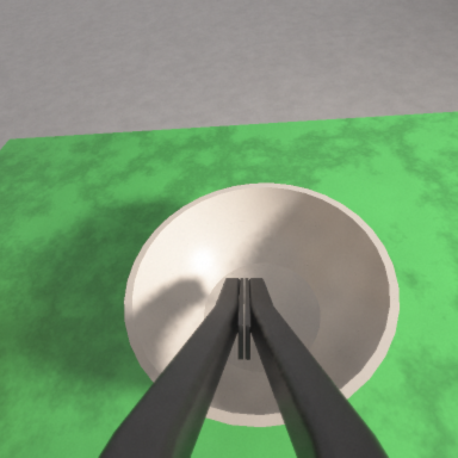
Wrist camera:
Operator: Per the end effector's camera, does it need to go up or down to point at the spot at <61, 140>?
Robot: up
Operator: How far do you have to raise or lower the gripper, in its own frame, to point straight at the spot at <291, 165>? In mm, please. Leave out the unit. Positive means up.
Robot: 52
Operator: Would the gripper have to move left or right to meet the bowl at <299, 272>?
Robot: right
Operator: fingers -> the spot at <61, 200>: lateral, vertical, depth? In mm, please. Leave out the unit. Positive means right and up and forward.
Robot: -124, 28, 90
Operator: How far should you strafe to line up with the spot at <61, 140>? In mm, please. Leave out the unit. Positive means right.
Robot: -153
